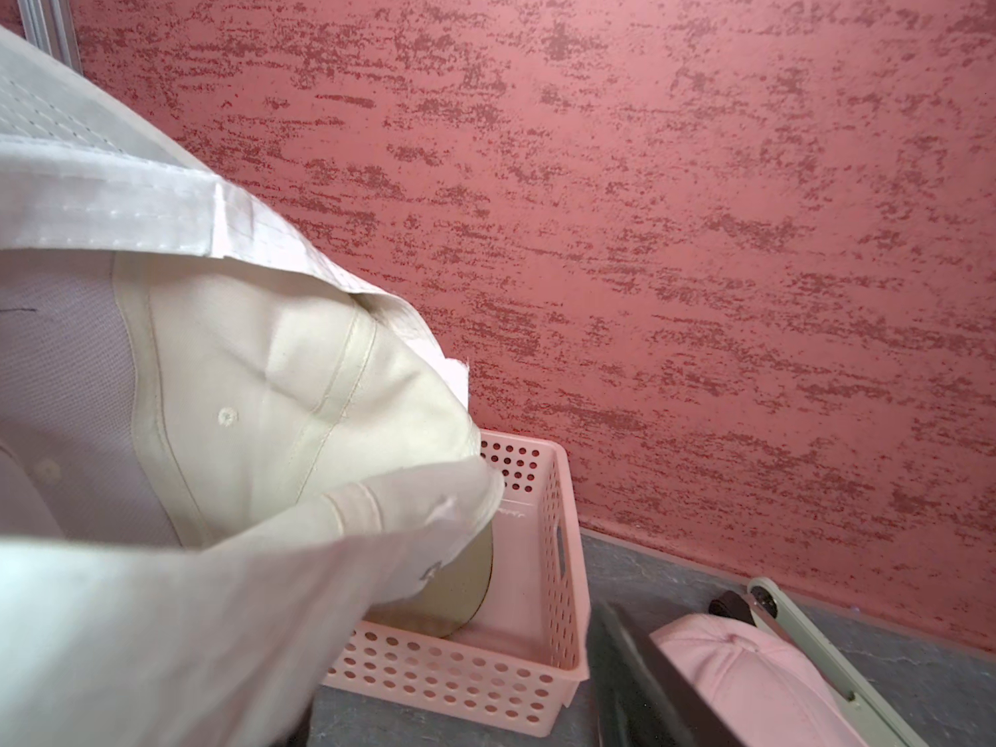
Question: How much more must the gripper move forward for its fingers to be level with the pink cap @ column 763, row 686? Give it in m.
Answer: 0.097m

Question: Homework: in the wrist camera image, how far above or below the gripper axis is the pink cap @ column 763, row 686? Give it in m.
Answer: Down by 0.180m

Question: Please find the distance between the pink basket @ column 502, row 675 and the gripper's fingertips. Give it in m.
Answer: 0.239m

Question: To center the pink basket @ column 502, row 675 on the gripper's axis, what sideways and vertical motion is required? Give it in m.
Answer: Right by 0.034m, down by 0.205m

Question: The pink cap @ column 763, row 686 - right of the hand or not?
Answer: Yes

